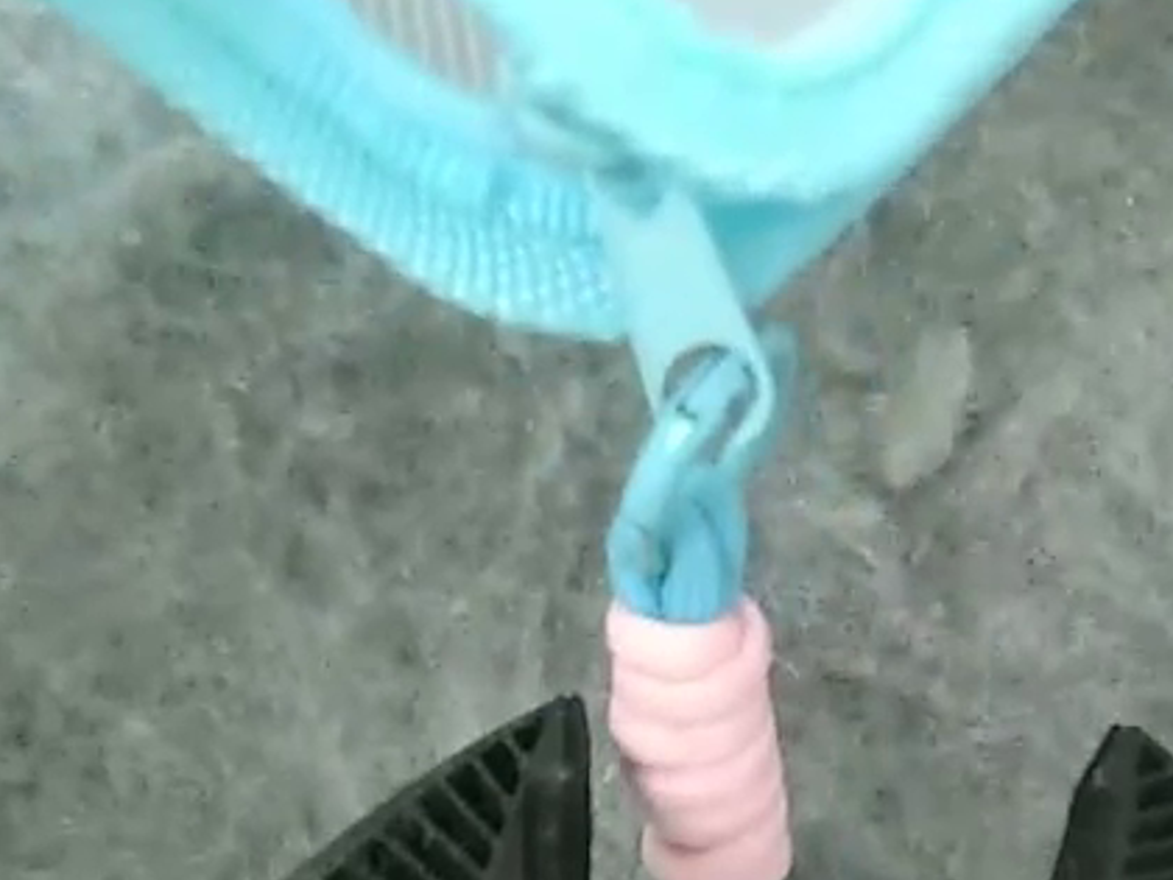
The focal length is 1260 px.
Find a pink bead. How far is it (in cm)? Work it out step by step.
Location: (702, 741)
Edge pixels: (625, 757), (777, 740)
Span in pixels = sqrt((777 - 625)**2 + (757 - 740)**2) = 153 px
True span ~ 1.5 cm
Depth = focal length * true span / span in pixels = 1260 * 1.5 / 153 = 12.4 cm
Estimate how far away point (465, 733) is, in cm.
17.1
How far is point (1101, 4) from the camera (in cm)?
18.6
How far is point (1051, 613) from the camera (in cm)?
17.6
